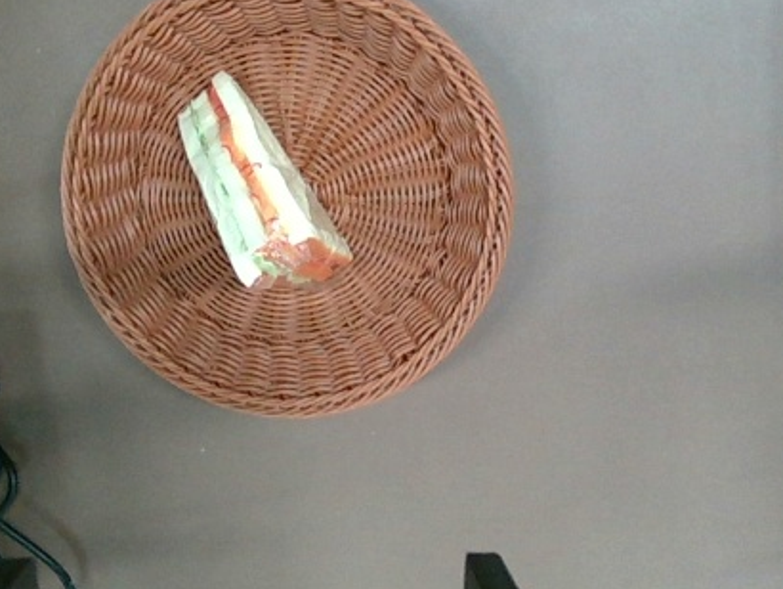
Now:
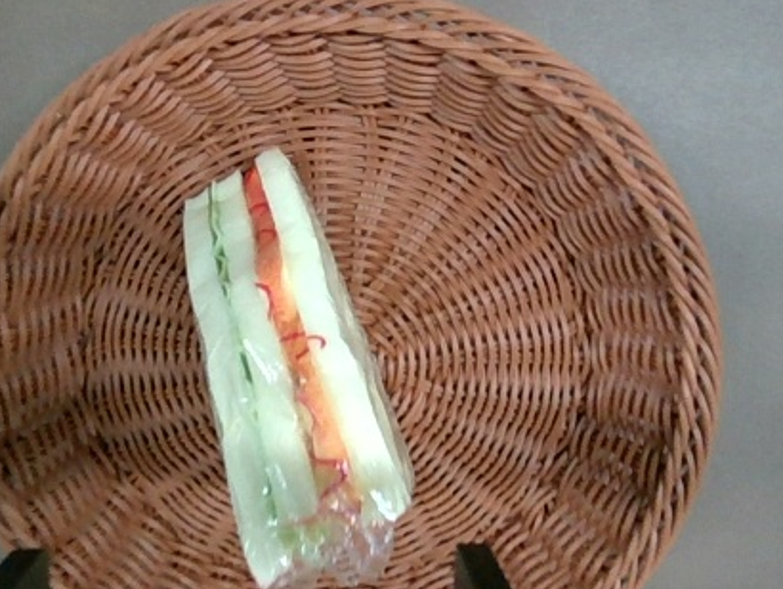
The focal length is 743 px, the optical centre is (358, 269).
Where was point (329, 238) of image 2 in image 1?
[267, 118]
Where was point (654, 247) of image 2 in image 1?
[450, 81]
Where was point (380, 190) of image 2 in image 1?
[291, 83]
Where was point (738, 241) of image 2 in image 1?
[529, 68]
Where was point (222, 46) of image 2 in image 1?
[176, 18]
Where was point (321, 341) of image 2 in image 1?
[259, 165]
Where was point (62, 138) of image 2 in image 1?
[100, 91]
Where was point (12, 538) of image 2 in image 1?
[124, 331]
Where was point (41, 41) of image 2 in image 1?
[74, 41]
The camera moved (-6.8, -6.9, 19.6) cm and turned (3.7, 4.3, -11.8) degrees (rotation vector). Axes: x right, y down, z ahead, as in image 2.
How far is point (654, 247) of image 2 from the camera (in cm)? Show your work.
In image 1: (450, 81)
Lens distortion: small
Without the rotation = (450, 81) rotated by (-3.7, -4.3, 11.8) degrees = (424, 149)
Parallax in x = 424 - 654 = -230 px
Pixels from centre = 424 - 358 = 66 px
Depth = (focal length * move right - pixels from centre * move ahead) / parallax = (743 * (-6.8) - 66 * 19.6) / (-230) = (-5052.4 - 1293.6) / (-230) = -6346 / (-230) = 27.6 cm
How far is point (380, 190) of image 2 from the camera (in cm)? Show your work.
In image 1: (291, 83)
Lens distortion: small
Without the rotation = (291, 83) rotated by (-3.7, -4.3, 11.8) degrees = (271, 116)
Parallax in x = 271 - 380 = -109 px
Pixels from centre = 271 - 358 = -87 px
Depth = (focal length * move right - pixels from centre * move ahead) / parallax = (743 * (-6.8) - (-87) * 19.6) / (-109) = (-5052.4 - (-1705.2)) / (-109) = -3347.2 / (-109) = 30.7 cm
